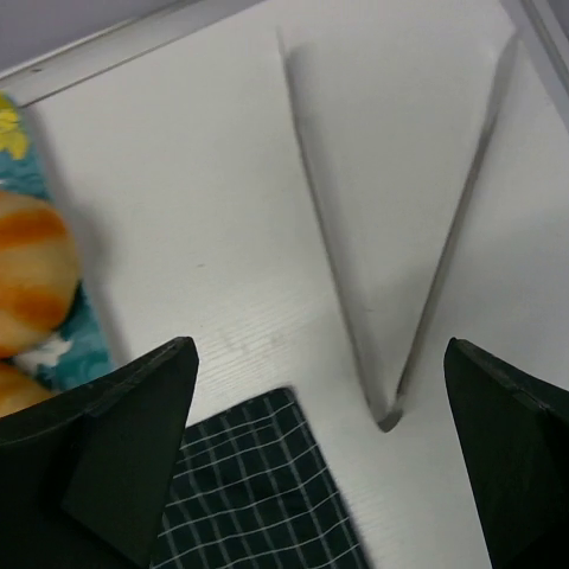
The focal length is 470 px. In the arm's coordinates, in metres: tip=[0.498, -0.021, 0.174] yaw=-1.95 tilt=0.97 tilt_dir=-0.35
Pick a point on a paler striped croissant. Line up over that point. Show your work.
Paler striped croissant: pixel (8, 249)
Going straight down, the gripper lands at: (333, 340)
Gap right in the picture: about -0.190 m
Gap up in the picture: about 0.056 m
Picture right, in the arm's axes = (cos(yaw), sin(yaw)) = (cos(-1.95), sin(-1.95)) = (-0.370, -0.929)
Picture up, in the arm's axes = (-sin(yaw), cos(yaw)) = (0.929, -0.370)
Move = gap right * picture right + gap up * picture up = -0.190 * (-0.370, -0.929) + 0.056 * (0.929, -0.370) = (0.122, 0.156) m
Goal = tip + move = (0.498, -0.021) + (0.122, 0.156) = (0.620, 0.135) m
Distance to move = sqrt(0.122^2 + 0.156^2) = 0.198 m
Lined up already (within 0.02 m)? 0.198 >= 0.02, so no
